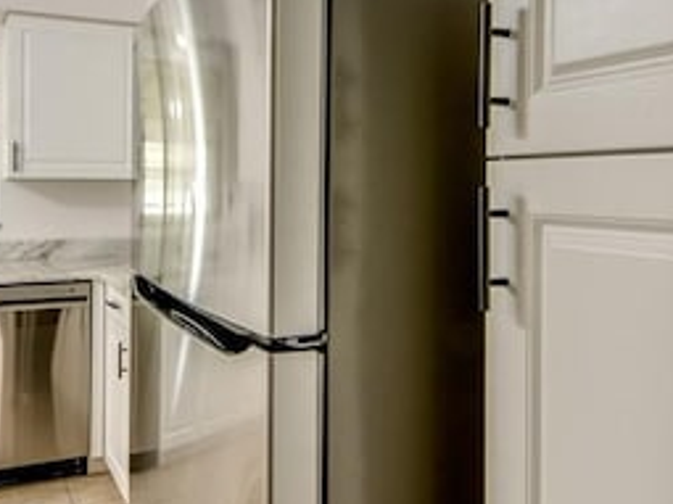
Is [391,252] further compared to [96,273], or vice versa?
[96,273]

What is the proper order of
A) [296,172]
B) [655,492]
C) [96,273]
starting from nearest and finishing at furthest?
[655,492]
[296,172]
[96,273]

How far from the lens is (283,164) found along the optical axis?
0.97 m

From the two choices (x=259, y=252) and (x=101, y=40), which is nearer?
(x=259, y=252)

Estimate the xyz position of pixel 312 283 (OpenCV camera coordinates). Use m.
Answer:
(-0.04, 0.04, 1.00)

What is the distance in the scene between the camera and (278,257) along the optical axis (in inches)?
38.8

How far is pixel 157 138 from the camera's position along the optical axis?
4.43 ft

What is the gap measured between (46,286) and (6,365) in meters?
0.37

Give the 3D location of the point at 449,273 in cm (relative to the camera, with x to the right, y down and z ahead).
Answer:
(17, 3, 114)

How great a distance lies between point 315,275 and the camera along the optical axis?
39.5 inches

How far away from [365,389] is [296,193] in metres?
0.31

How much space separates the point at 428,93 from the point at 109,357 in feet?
7.45

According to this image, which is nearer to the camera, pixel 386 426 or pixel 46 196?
pixel 386 426

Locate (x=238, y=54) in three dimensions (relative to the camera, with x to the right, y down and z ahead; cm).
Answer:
(-15, -30, 102)

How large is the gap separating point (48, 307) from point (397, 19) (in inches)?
91.1

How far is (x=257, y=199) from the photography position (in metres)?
0.99

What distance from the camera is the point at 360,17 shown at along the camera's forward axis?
1.01 meters

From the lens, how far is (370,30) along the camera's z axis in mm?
1022

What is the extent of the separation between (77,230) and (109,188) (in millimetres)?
276

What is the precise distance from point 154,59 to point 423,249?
68 cm

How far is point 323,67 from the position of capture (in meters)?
0.98

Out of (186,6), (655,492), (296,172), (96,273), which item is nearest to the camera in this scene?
(655,492)

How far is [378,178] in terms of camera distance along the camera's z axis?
3.44 ft
